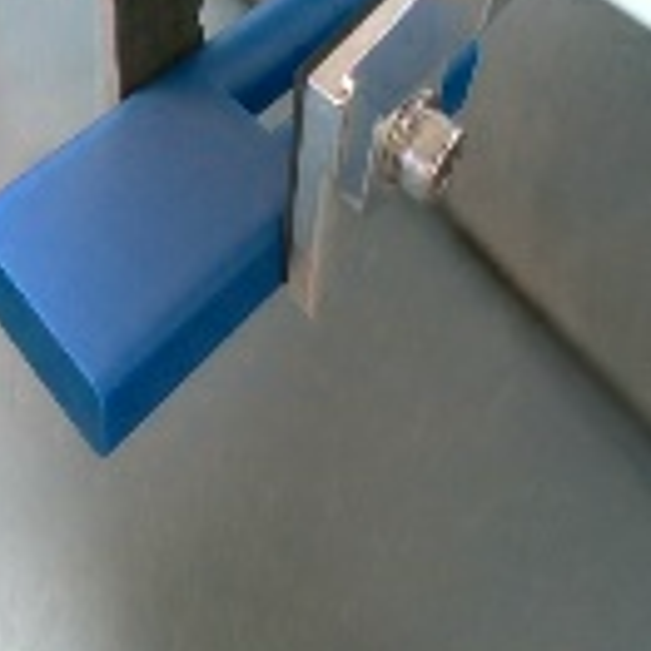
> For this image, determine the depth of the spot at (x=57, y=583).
Roughly 0.200 metres.
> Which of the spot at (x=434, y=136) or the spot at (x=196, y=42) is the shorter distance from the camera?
The spot at (x=434, y=136) is closer.
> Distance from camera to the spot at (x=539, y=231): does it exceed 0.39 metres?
nope
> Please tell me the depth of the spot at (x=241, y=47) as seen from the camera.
Its depth is about 0.151 metres.
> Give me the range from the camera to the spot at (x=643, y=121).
0.252 metres, roughly.
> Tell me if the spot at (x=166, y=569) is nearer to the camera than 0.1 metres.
nope
